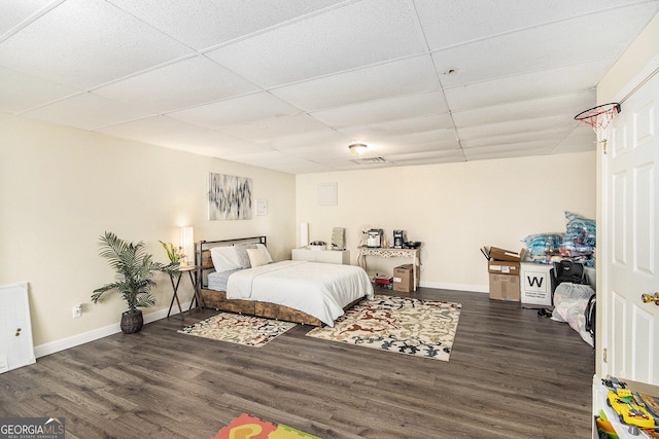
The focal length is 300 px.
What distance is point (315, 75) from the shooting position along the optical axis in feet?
7.54

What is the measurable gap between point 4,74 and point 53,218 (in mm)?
1699

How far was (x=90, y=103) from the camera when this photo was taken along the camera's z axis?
2809 mm

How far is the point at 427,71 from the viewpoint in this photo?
2258 mm

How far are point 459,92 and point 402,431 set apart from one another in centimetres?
269

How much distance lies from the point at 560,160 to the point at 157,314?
276 inches

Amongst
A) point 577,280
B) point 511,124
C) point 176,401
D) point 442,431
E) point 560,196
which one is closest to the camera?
point 442,431

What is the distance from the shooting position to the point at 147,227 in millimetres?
4352

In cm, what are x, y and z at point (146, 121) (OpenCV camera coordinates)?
(-201, -108, 335)

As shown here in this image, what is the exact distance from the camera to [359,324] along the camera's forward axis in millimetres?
4117

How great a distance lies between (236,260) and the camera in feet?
17.3

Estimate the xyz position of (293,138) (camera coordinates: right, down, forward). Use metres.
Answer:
(-0.48, -1.09, 4.09)

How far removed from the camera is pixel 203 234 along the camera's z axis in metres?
5.20

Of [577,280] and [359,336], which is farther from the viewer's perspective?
[577,280]

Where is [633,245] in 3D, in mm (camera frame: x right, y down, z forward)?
(1907, 161, 1906)

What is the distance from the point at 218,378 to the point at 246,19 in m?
2.83

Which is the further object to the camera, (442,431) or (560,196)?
(560,196)

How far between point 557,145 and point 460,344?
347 cm

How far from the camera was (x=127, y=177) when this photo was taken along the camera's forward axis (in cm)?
410

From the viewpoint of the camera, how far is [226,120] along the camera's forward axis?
11.0ft

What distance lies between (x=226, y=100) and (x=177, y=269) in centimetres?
268

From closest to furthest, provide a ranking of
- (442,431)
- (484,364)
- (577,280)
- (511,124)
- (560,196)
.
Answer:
1. (442,431)
2. (484,364)
3. (511,124)
4. (577,280)
5. (560,196)

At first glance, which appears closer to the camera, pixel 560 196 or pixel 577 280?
pixel 577 280
